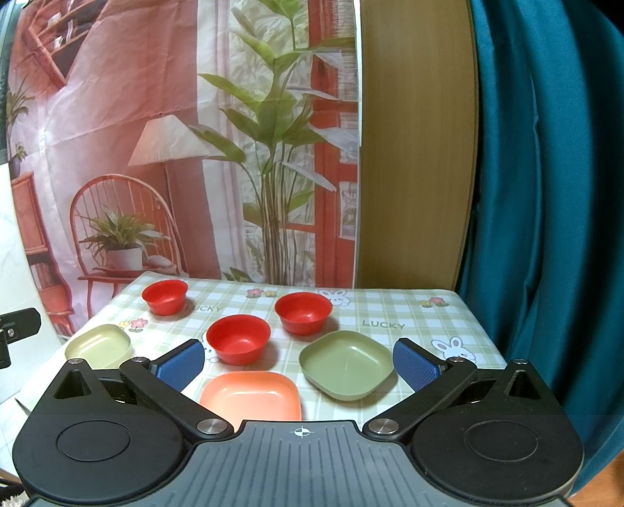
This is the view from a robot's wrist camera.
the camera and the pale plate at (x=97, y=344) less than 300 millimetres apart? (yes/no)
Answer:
no
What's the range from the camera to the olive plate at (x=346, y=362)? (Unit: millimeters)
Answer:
Roughly 564 millimetres from the viewpoint.
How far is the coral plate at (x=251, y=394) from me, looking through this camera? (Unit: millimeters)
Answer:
Around 477 millimetres.
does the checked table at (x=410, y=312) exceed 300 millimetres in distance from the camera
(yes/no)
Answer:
yes
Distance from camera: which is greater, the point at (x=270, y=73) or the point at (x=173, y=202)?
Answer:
The point at (x=173, y=202), it's more distant.
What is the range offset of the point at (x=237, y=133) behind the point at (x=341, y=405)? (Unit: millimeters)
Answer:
It's 253 millimetres farther away.
